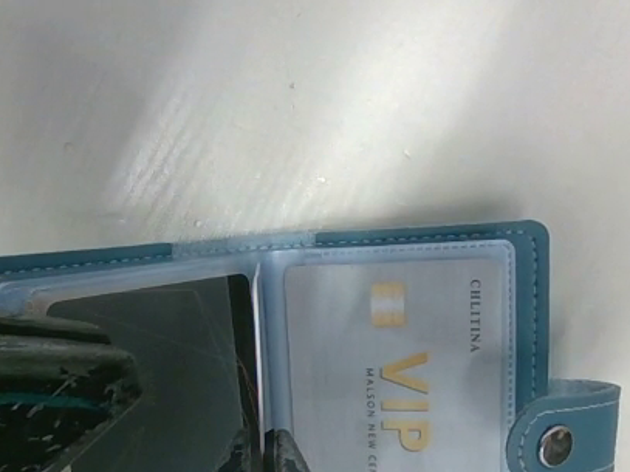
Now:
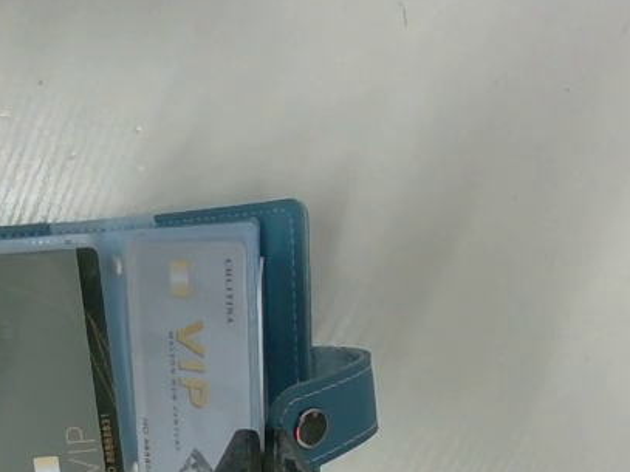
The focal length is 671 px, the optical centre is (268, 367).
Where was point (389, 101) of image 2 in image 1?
out of view
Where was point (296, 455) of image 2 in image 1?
on the gripper
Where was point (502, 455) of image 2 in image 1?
out of view
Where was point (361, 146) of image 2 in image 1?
out of view
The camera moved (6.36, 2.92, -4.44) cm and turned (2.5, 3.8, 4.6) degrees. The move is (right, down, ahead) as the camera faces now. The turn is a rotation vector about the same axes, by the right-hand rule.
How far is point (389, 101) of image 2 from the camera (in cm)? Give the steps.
Same point in image 1: out of view, so can't triangulate
Estimated depth: about 23.0 cm
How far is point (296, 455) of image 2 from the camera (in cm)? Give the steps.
Same point in image 1: it moves with the camera, so can't triangulate
Estimated depth: about 12.4 cm
